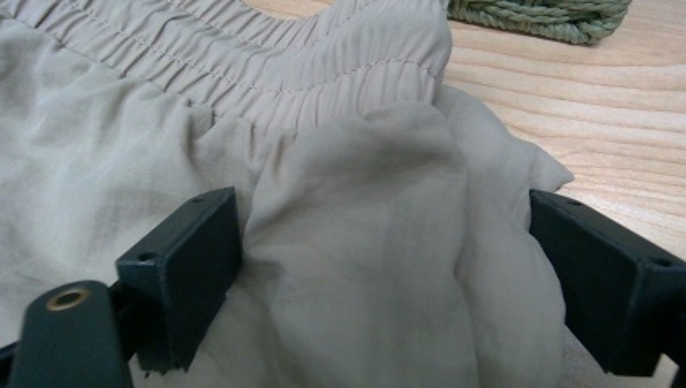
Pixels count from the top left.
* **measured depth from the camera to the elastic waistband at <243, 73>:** 12.2 cm
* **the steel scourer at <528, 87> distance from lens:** not visible
